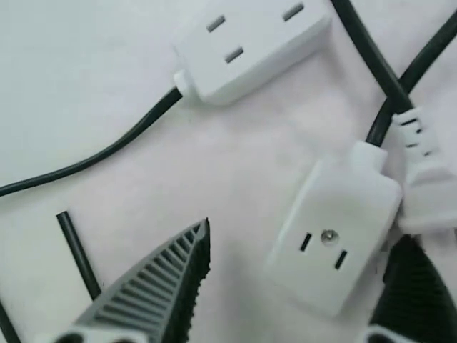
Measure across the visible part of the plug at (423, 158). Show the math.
Real span ≈ 4.0 cm
Edge pixels: (419, 108), (430, 231)
Apparent span = √((430 - 419)² + (231 - 108)²) = 123 px
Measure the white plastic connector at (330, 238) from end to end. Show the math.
Real span ≈ 5.6 cm
Edge pixels: (299, 300), (376, 147)
Apparent span = √((376 - 299)² + (300 - 147)²) = 171 px
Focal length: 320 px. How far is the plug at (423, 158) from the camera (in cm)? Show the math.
Depth = focal length × real span / apparent span = 320 × 4.0 / 123 = 10.4 cm
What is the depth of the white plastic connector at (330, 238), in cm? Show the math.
Depth = focal length × real span / apparent span = 320 × 5.6 / 171 = 10.5 cm
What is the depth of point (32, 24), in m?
0.151
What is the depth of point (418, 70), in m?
0.101
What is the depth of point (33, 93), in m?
0.154
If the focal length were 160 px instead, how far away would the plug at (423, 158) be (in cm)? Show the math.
Depth = focal length × real span / apparent span = 160 × 4.0 / 123 = 5.2 cm
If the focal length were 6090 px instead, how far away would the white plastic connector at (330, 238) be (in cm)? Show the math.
Depth = focal length × real span / apparent span = 6090 × 5.6 / 171 = 199.4 cm
